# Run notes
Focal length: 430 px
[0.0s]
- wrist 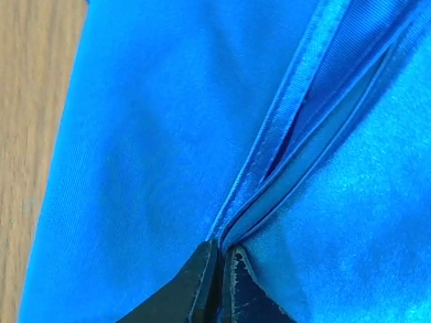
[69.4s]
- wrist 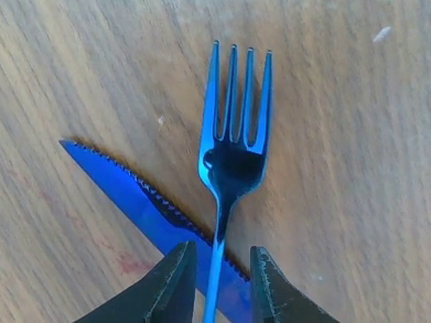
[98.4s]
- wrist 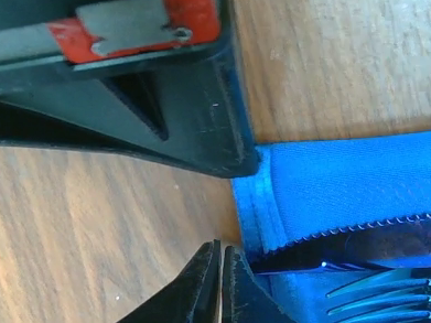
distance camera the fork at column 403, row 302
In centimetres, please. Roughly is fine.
Roughly 14cm
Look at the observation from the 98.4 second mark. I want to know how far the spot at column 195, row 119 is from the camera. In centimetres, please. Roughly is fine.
Roughly 11cm
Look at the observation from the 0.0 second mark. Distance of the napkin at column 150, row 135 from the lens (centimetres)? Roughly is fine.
Roughly 14cm
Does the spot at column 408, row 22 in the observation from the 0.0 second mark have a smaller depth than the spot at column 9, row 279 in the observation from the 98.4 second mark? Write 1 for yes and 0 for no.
1
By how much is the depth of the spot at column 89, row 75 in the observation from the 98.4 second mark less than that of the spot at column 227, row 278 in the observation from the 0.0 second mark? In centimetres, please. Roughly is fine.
5cm
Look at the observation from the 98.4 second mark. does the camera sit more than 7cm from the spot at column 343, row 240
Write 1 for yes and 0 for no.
1
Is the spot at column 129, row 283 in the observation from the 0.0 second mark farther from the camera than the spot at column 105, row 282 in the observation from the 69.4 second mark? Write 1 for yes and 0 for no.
0
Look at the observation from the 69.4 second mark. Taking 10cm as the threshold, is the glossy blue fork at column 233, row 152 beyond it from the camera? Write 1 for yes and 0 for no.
1
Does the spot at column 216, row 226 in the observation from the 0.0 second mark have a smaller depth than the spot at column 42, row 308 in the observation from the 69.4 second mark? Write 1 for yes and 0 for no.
1
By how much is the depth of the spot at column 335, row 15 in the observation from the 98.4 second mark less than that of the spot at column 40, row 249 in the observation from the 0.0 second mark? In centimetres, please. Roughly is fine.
3cm
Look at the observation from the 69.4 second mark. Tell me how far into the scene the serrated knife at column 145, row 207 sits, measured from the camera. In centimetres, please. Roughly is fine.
Roughly 16cm
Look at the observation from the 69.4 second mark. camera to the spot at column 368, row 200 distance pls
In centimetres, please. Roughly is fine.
Roughly 15cm
